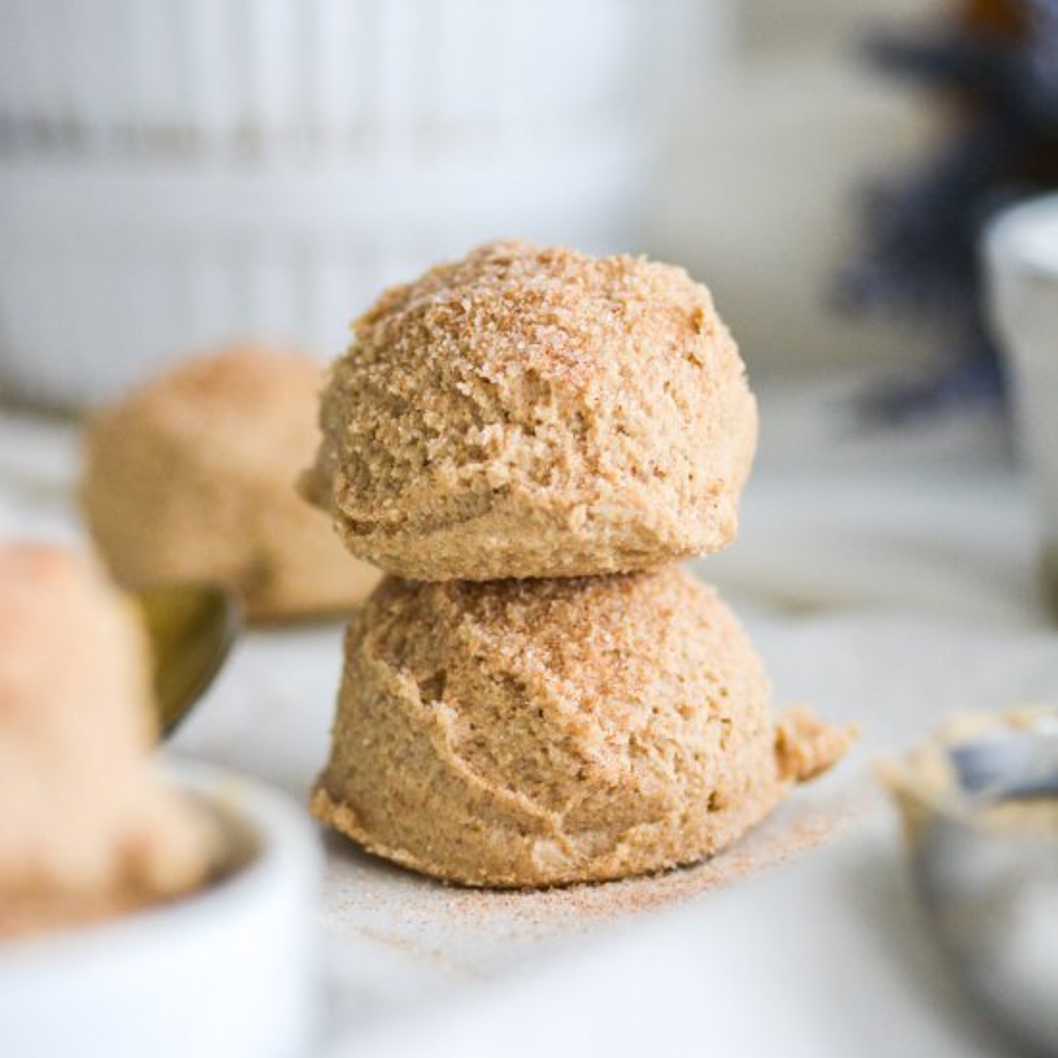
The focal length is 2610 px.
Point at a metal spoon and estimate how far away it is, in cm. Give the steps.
Position in the image: (185, 643)
Endpoints: (166, 737), (195, 585)
Size in the image = √((195 − 166)² + (737 − 585)²) = 155 px
Real size ≈ 1.6 cm
Depth = focal length × real size / size in the image = 2610 × 1.6 / 155 = 26.9 cm
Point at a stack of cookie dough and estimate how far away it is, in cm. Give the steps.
Position in the image: (545, 578)
Endpoints: (516, 243), (568, 878)
Size in the image = √((568 − 516)² + (878 − 243)²) = 637 px
Real size ≈ 5.6 cm
Depth = focal length × real size / size in the image = 2610 × 5.6 / 637 = 22.9 cm
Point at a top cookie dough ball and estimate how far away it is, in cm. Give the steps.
Position in the image: (537, 420)
Endpoints: (322, 447), (749, 397)
Size in the image = √((749 − 322)² + (447 − 397)²) = 430 px
Real size ≈ 3.7 cm
Depth = focal length × real size / size in the image = 2610 × 3.7 / 430 = 22.5 cm
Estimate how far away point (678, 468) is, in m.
0.224
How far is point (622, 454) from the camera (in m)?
0.222
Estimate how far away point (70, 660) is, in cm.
17.3
